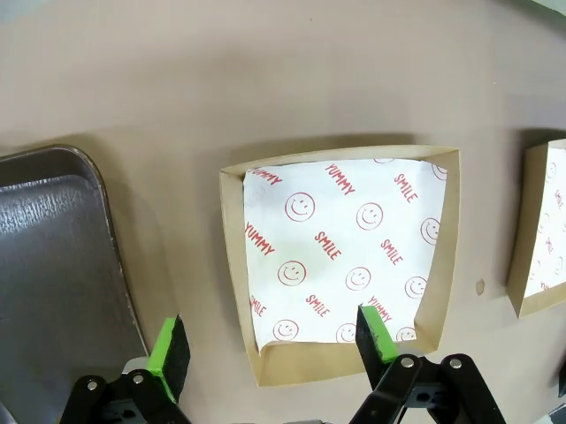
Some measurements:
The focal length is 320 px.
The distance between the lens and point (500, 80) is 7.1 in.
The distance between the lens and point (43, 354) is 8.1 in.
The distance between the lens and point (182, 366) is 4.5 in.
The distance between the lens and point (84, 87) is 6.3 in.
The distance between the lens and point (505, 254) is 8.7 in.
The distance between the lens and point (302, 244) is 7.8 in.
